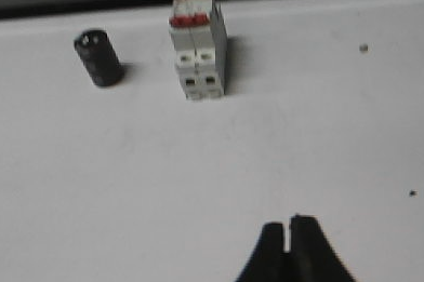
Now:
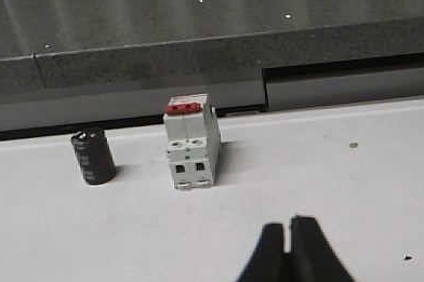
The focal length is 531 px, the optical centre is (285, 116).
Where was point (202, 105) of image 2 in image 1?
[208, 15]
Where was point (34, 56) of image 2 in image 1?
out of view
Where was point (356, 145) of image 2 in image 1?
[366, 48]
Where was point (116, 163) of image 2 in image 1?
[122, 61]
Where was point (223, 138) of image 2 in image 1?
[229, 33]
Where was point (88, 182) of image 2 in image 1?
[96, 84]
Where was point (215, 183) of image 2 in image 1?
[225, 92]
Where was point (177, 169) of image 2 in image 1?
[187, 82]
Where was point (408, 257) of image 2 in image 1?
[413, 193]
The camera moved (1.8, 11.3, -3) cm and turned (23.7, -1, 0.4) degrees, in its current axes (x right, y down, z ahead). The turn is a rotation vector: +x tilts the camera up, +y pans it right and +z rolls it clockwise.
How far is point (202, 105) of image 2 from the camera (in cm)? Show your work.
Same point in image 1: (208, 15)
Lens distortion: small
With the camera's turn undone = (208, 15) rotated by (-23.7, 1, -0.4) degrees = (217, 238)
Shift in y = 238 - 105 = 133 px
Pixels from centre = 238 - 116 = 122 px
Depth = (focal length * move down - pixels from centre * move ahead) / shift = (531 * 11.3 - 122 * (-3)) / 133 = (6000.3 - (-366)) / 133 = 6366.3 / 133 = 47.9 cm
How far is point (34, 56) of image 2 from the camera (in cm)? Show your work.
Same point in image 1: out of view, so can't triangulate
Depth by eye ~ 54.9 cm
